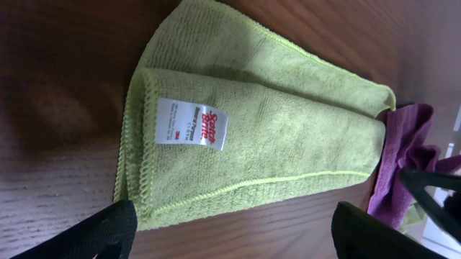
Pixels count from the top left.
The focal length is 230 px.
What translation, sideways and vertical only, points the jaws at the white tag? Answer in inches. left by 0.8 inches, up by 0.9 inches
